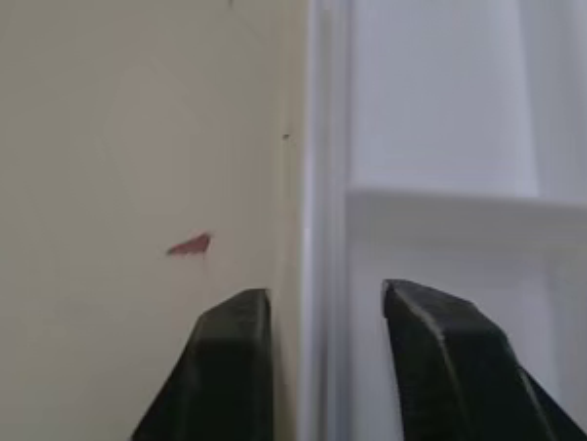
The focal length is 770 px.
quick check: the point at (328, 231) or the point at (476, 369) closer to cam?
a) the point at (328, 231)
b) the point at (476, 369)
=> b)
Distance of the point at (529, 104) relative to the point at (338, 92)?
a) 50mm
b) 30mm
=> b)
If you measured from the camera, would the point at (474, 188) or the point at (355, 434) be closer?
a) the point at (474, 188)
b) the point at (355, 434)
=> b)
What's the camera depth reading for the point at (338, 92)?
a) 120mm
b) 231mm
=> a)
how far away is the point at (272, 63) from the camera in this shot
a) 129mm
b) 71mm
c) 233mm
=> a)
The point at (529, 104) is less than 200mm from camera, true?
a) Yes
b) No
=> a)
